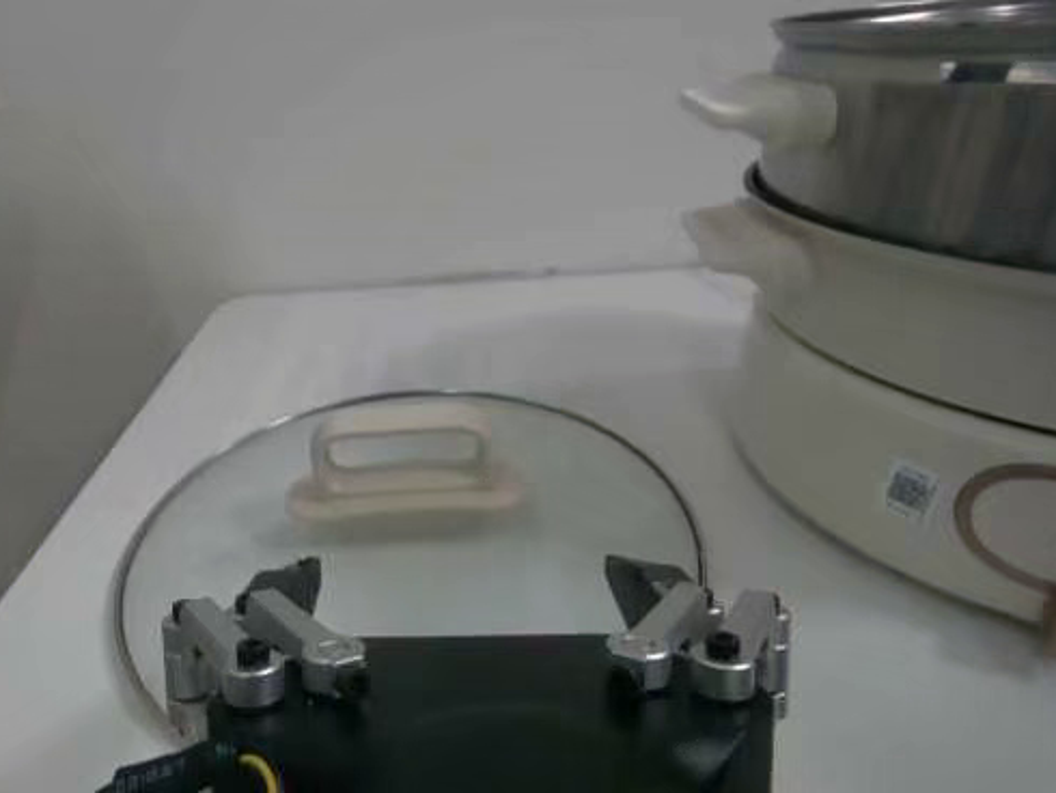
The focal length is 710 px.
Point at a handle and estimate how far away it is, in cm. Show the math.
Position in the image: (779, 108)
Opposite edges: (690, 110), (837, 110)
Span in pixels = 837 − 690 = 147 px
Physical span ≈ 5.6 cm
Depth = focal length × physical span / span in pixels = 710 × 5.6 / 147 = 27.0 cm
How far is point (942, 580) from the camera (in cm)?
28.0
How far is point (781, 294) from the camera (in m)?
0.311
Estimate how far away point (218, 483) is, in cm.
40.8
